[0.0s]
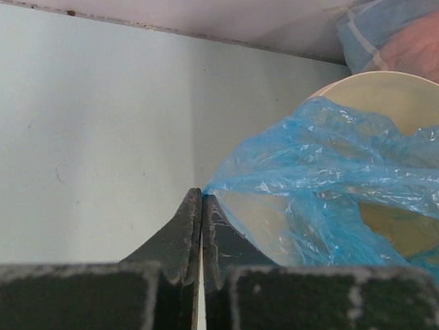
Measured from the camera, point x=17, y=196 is 39.1 centimeters away.
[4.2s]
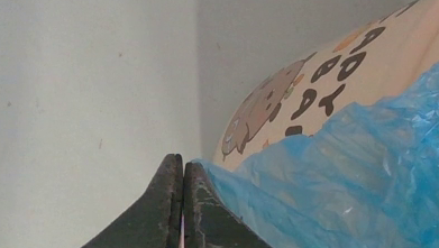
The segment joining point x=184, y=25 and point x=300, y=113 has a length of 17.4 centimeters.
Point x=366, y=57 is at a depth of 19.3 centimeters.
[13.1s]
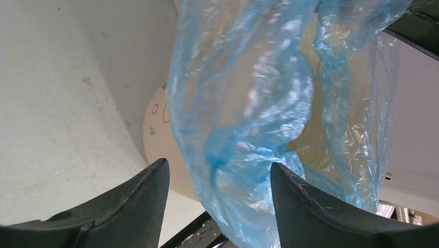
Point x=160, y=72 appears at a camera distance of 42.7 centimeters.
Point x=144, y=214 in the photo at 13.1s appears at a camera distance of 10.3 centimeters.
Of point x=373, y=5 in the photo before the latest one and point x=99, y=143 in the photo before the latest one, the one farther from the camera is point x=373, y=5 in the photo before the latest one.
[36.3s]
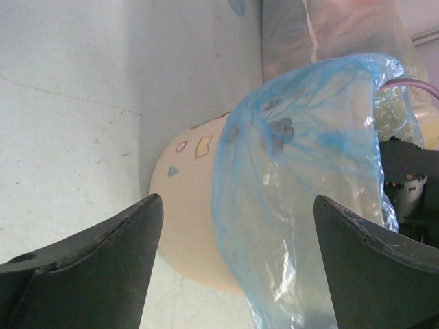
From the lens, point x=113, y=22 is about 34.3 centimeters away.
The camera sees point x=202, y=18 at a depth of 46.2 centimeters.
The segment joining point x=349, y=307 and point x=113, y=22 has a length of 36.4 centimeters.
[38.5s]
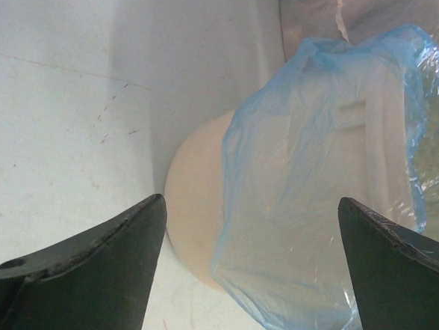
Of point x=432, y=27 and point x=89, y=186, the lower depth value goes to point x=89, y=186.
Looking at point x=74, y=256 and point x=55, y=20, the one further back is point x=55, y=20.
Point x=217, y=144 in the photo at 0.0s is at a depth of 48.8 centimeters.
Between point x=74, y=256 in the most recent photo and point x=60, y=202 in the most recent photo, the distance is 21.5 centimeters.
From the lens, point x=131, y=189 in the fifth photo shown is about 32.3 centimeters away.
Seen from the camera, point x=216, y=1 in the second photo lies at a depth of 37.4 centimeters.
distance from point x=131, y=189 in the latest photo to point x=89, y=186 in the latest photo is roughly 4.0 centimeters
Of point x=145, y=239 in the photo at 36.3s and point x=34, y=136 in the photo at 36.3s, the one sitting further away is point x=34, y=136 in the photo at 36.3s.
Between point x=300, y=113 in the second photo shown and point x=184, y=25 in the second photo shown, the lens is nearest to point x=300, y=113 in the second photo shown.
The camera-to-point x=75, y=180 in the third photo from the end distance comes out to 33.5 centimeters.
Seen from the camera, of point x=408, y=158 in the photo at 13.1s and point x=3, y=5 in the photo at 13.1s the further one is point x=408, y=158 in the photo at 13.1s.
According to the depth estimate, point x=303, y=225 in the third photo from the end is 8.8 centimeters from the camera.
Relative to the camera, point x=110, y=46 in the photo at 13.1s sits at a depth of 37.7 centimeters.
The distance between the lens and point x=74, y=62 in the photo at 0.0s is 46.1 centimeters.
